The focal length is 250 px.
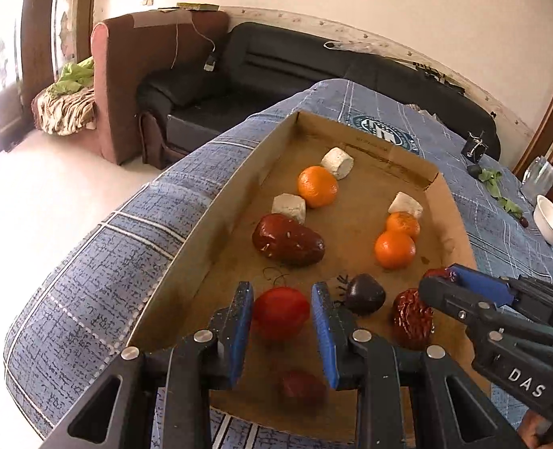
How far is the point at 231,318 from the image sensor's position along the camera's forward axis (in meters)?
0.09

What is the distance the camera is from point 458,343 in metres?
0.13

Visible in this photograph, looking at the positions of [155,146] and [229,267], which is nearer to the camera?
[229,267]

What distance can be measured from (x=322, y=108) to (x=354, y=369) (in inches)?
16.32

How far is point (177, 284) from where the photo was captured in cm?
11.9

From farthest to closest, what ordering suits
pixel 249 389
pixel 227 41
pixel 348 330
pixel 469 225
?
pixel 227 41 → pixel 469 225 → pixel 249 389 → pixel 348 330

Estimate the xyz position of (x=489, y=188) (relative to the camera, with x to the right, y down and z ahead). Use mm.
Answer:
(447, -76, 371)

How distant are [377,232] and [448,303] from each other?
0.10m

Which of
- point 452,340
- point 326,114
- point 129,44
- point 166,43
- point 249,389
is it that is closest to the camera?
point 249,389

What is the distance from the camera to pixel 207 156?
23.2 centimetres

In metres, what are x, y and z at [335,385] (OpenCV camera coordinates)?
(0.018, 0.049, 0.062)

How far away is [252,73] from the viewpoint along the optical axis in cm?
127.3

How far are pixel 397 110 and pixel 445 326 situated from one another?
574 millimetres

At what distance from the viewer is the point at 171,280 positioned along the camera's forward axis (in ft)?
0.37

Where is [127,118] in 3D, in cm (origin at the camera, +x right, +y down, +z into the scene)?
(-85.2, -60.5, 112.8)

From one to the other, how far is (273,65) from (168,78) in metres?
0.60

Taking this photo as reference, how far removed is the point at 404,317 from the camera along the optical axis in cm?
13.8

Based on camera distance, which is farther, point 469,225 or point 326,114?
point 326,114

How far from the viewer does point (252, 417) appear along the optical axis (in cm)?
9.6

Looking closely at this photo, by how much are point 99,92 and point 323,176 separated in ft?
4.58

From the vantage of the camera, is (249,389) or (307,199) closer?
(249,389)

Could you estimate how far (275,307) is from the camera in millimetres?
121

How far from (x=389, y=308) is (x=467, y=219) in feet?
0.77
